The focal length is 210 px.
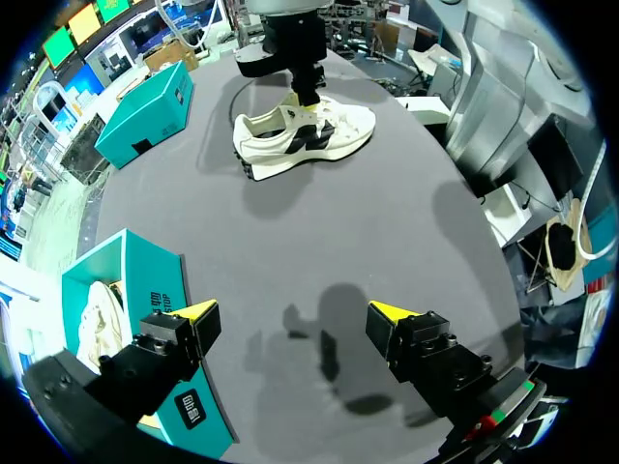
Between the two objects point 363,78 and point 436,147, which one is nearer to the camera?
point 436,147

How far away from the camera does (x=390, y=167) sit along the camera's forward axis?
36.6cm

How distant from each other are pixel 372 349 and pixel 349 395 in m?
0.09

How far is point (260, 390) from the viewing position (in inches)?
9.55

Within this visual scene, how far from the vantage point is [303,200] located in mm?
353

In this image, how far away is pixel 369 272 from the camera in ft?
0.98

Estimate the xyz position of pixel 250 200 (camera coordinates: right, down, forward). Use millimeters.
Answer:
(-96, -56, 362)

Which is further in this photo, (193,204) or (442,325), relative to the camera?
(193,204)

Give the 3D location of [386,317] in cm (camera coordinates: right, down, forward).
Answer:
(4.1, 4.2, 8.8)

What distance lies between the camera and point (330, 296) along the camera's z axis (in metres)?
0.29

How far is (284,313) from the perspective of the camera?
287 mm

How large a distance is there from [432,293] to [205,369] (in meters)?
0.40

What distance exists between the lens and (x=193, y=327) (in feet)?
0.24

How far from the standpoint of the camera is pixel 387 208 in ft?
1.10

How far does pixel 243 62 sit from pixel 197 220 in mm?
289

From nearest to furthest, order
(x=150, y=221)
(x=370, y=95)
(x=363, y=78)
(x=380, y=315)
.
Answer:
(x=380, y=315) < (x=150, y=221) < (x=370, y=95) < (x=363, y=78)

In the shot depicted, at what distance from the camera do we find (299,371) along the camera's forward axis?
25.2 centimetres

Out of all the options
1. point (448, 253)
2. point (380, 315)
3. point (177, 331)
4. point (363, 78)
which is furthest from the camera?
point (363, 78)

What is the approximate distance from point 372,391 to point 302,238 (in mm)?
276

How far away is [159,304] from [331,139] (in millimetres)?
392

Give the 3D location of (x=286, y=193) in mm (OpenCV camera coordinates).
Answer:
(-29, -67, 361)

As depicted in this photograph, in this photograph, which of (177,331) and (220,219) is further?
(220,219)

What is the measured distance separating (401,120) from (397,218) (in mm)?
289
